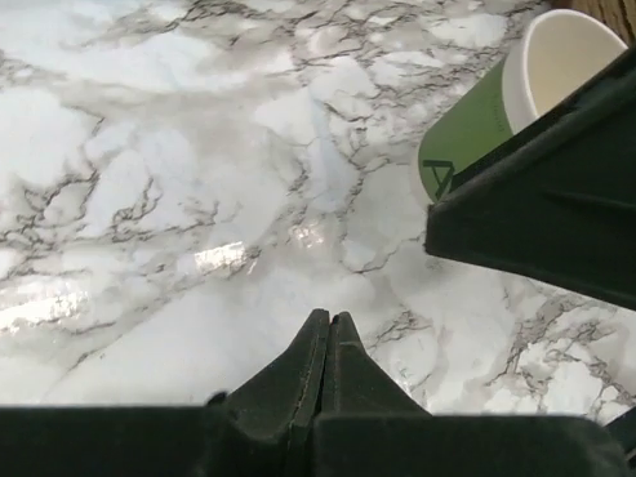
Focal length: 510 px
Is it the spot at pixel (x=408, y=111) or the spot at pixel (x=21, y=201) that's farther from the camera? spot at pixel (x=408, y=111)
Let me check the distance from the spot at pixel (x=114, y=168) to the spot at pixel (x=21, y=201). Measure in centimeters. A rough figure will do. Just the number. 4
How far would I have to move to get from the spot at pixel (x=241, y=284) to the spot at pixel (x=436, y=335) in a straight line, in centimeters? A rough figure will do. Just the number. 12
Need depth of the spot at pixel (x=114, y=168) from the camera. Measure in centimeters. A rough figure will do. Just the number. 24
From where this photo was taken, how far away is the spot at pixel (x=632, y=299), in centimeters? A rough figure will do. Just the number. 12
How far away from the viewer does the spot at pixel (x=56, y=154) sit, in centimeters? A rough figure will do. Just the number. 23
What is the distance between the spot at pixel (x=56, y=154) and the spot at pixel (x=408, y=111), measured point to point, in centimeters? A rough figure will do. Just the number. 20
